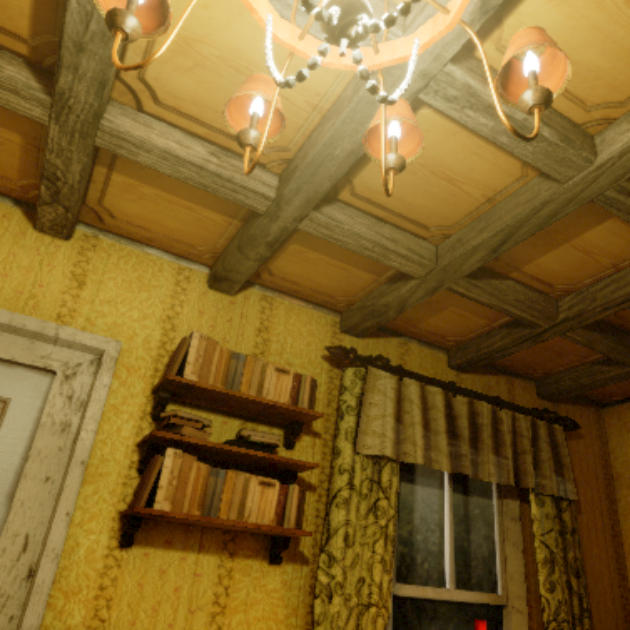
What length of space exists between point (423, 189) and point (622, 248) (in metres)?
1.01

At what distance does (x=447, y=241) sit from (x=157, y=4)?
5.47 ft

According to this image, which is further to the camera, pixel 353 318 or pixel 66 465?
pixel 353 318

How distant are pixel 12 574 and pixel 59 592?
186mm

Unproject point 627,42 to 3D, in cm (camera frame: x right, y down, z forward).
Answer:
(93, -81, 156)

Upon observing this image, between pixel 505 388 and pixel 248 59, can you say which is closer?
pixel 248 59

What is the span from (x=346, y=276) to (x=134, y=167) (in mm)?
1182

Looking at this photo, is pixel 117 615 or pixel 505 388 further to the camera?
pixel 505 388

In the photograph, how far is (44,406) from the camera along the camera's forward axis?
237 centimetres

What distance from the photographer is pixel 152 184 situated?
238cm

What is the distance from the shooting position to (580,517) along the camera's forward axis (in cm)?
364

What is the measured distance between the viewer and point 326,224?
2320 mm

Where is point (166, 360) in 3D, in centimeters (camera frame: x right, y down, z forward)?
(-72, 22, 265)

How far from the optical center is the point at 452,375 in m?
3.54

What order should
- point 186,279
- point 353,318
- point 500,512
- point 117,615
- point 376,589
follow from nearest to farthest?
1. point 117,615
2. point 376,589
3. point 186,279
4. point 353,318
5. point 500,512

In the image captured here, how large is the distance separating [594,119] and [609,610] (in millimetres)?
3261

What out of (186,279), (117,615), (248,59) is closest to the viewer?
(248,59)

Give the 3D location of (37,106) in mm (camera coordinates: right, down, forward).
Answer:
(-954, -722, 1901)

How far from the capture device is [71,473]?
2.23 metres

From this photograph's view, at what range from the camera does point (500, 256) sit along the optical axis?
2579 millimetres

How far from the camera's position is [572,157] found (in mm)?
1829

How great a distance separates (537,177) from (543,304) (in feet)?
3.13

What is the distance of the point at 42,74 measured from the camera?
1.89 m
